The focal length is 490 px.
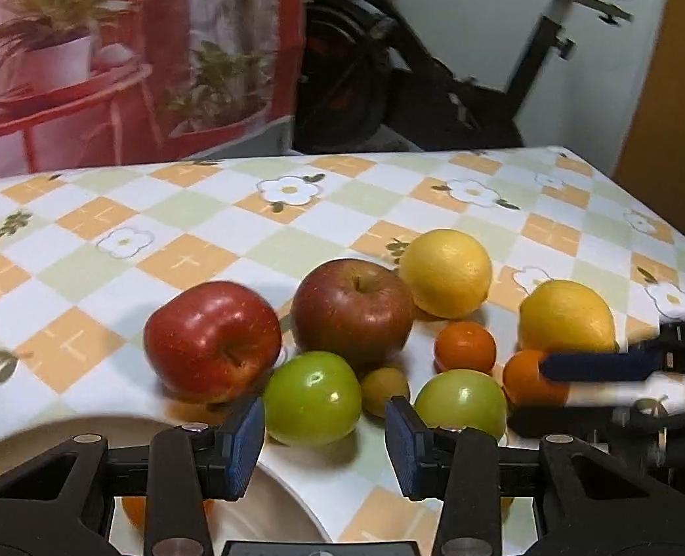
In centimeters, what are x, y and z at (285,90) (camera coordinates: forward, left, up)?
(129.5, 15.4, 52.1)

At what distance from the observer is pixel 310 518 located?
17.7 cm

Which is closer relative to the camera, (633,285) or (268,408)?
(268,408)

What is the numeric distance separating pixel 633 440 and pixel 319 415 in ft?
0.44

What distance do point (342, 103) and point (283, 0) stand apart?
0.37 m

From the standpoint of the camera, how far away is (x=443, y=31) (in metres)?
1.37

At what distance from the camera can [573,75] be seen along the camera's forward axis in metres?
1.24

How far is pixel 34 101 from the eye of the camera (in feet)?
2.26

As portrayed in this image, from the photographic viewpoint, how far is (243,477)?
112 mm

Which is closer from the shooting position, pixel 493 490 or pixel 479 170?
pixel 493 490

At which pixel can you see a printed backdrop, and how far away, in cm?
(58,18), 65.0 cm

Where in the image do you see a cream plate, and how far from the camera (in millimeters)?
(23, 438), 184 millimeters

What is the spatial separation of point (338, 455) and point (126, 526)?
0.356 ft

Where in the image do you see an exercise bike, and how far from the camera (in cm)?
[437,69], 107.7 cm

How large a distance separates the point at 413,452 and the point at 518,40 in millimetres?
1465

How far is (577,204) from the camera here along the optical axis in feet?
1.61

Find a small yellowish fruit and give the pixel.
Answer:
(384, 387)

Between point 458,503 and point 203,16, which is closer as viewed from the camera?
point 458,503

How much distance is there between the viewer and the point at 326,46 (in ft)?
4.27

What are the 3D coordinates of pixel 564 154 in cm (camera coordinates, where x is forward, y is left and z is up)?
(62.4, -31.1, 17.3)

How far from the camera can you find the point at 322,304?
0.807 feet
